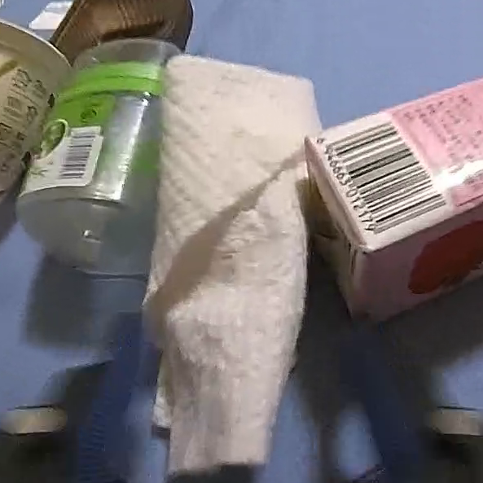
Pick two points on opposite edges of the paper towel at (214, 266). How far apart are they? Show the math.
True size: about 3.9 cm
Edges: (153, 261), (305, 274)
Apparent size = sqrt((305 - 153)^2 + (274 - 261)^2) = 153 px
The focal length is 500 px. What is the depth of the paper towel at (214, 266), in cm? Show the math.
Distance = focal length * true size / apparent size = 500 * 3.9 / 153 = 12.7 cm
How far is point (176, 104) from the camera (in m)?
0.143
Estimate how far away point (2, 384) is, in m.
0.155
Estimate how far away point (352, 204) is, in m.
0.115
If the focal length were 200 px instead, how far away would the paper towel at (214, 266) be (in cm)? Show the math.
Distance = focal length * true size / apparent size = 200 * 3.9 / 153 = 5.1 cm
